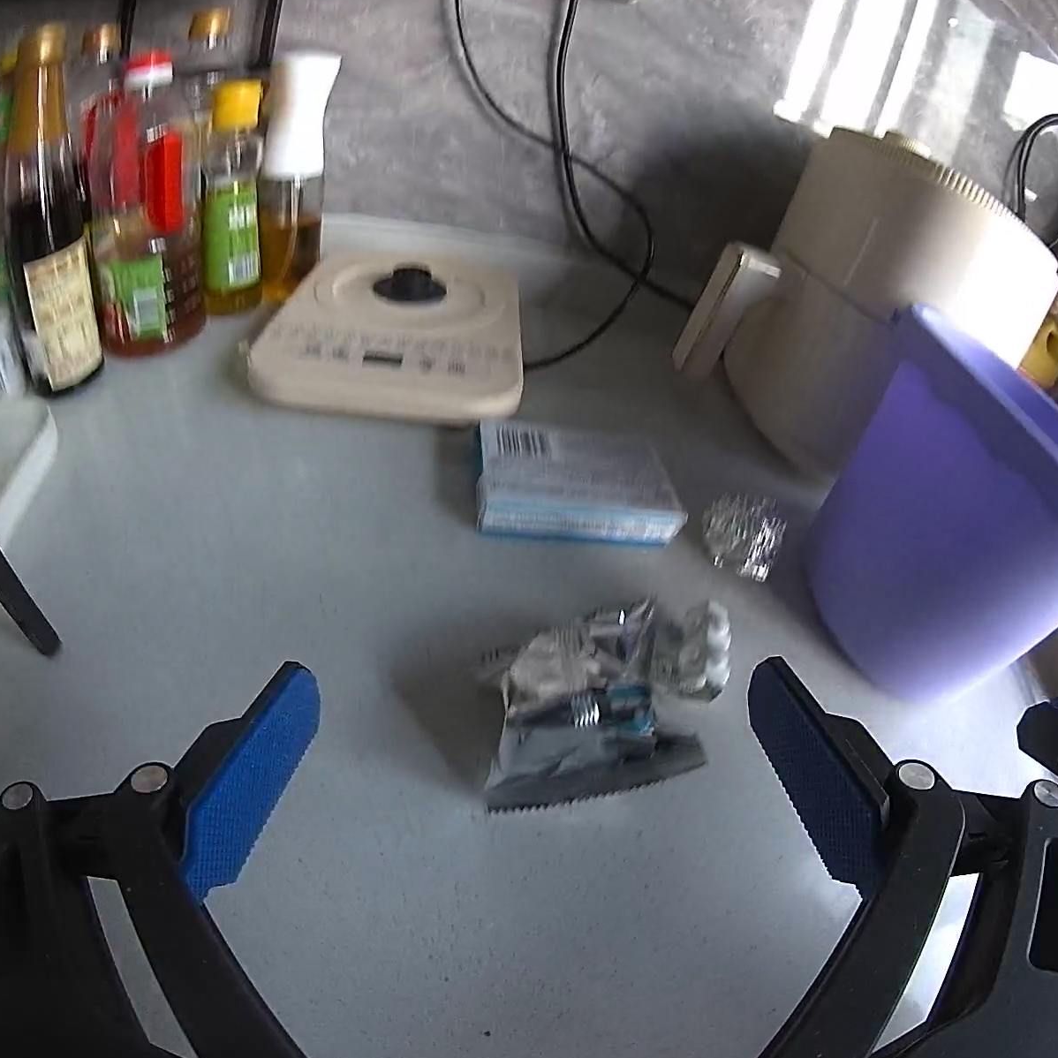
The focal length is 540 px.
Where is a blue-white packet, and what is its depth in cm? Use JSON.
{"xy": [577, 487], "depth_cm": 27.0}
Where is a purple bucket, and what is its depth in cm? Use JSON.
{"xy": [965, 532], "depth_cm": 17.6}
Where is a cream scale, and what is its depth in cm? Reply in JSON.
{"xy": [391, 346], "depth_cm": 31.9}
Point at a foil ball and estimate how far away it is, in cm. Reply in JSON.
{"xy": [744, 532], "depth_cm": 26.5}
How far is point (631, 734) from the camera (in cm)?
16.9
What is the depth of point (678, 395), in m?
0.41
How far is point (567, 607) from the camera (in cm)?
24.5
